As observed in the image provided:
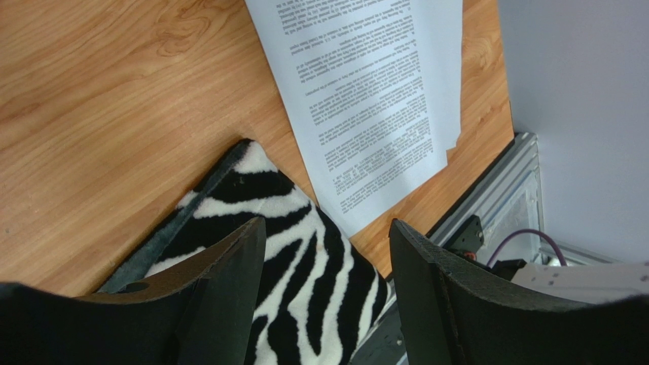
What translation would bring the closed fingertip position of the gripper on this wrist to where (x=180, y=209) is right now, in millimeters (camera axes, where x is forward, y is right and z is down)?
(111, -117, 0)

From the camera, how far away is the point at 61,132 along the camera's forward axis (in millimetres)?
212

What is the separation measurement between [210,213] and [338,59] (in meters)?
0.188

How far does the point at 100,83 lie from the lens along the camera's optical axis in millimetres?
218

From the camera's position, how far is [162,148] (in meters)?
0.250

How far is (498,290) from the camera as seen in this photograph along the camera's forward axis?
0.072 m

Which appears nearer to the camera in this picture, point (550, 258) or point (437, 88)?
point (437, 88)

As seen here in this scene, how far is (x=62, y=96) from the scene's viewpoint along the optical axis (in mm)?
208

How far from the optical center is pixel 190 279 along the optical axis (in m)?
0.079

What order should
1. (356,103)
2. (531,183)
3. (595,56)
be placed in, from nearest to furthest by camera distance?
(356,103) < (595,56) < (531,183)

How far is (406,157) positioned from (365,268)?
0.148 metres

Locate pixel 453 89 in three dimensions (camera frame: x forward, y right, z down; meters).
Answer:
(0.432, 0.163, -0.127)

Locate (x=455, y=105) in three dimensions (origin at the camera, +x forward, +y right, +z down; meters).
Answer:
(0.442, 0.170, -0.109)

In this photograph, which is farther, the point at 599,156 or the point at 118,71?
the point at 599,156

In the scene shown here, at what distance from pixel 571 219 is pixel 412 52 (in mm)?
563

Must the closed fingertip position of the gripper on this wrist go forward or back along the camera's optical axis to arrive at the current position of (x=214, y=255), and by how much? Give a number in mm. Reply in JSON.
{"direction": "back", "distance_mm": 51}

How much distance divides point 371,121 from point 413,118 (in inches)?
2.69

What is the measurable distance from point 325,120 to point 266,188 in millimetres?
100

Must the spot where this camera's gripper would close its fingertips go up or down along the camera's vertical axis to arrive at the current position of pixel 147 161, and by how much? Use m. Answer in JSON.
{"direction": "up", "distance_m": 0.037}

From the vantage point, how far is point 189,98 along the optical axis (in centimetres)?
25.2

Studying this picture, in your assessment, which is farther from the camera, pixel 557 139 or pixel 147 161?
pixel 557 139

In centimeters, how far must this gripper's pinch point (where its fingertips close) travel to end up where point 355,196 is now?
23.1

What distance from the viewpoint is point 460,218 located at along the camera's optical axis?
1.712 feet

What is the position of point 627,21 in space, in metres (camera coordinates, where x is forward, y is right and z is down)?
(0.423, 0.387, -0.213)

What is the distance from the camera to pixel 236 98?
0.274 meters

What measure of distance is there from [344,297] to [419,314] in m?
0.264

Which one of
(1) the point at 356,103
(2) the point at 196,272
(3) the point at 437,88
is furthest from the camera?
(3) the point at 437,88
